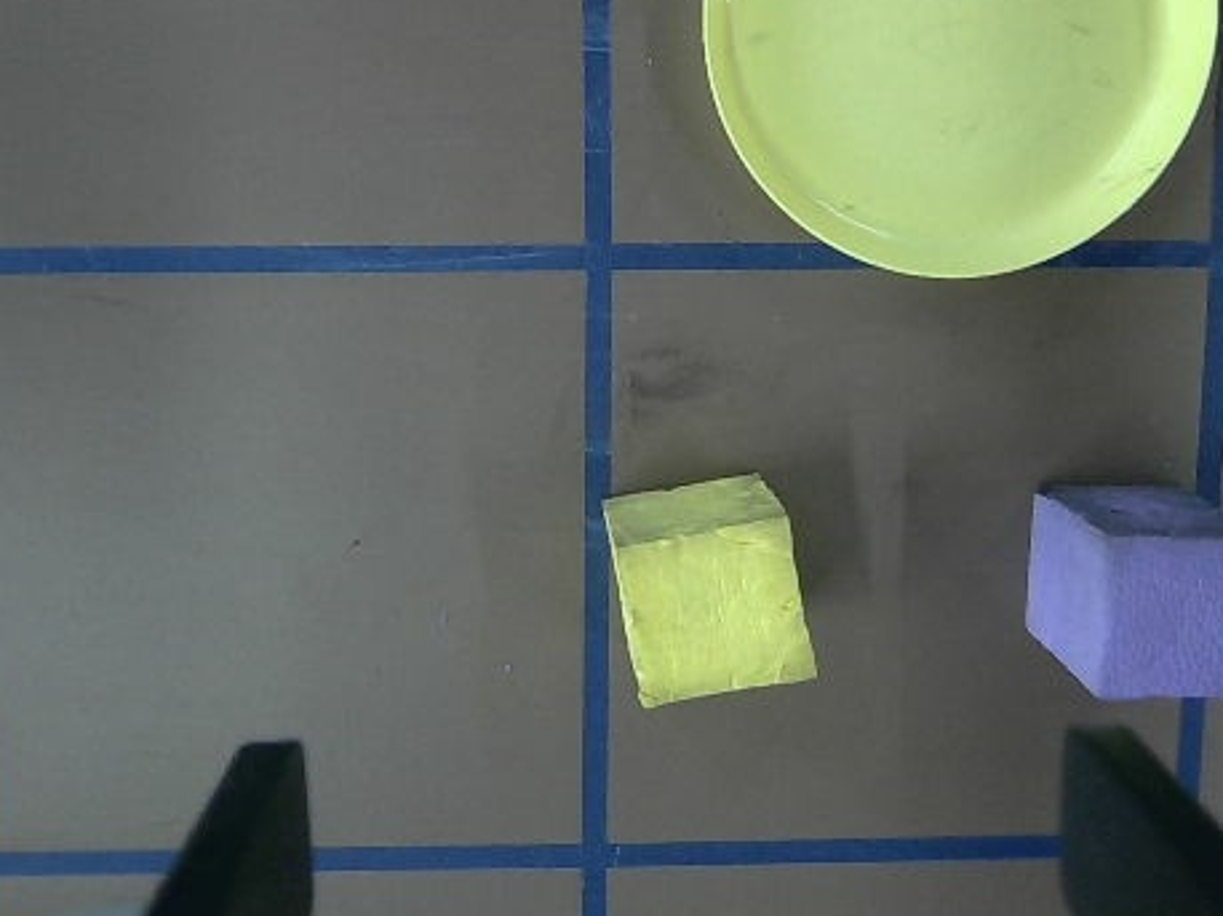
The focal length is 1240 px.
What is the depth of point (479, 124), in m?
0.458
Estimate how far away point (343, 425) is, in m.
0.471
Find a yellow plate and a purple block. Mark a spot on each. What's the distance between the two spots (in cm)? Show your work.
Yellow plate: pixel (959, 14), depth ~ 45.6 cm
Purple block: pixel (1149, 580), depth ~ 42.0 cm
Offset in the image plane ~ 20.8 cm
Depth offset = 45.6 - 42.0 = 3.6 cm
Straight-line distance = sqrt(offset in the image plane**2 + depth offset**2) = sqrt(20.8**2 + 3.6**2) = 21.1 cm
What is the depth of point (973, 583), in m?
0.486
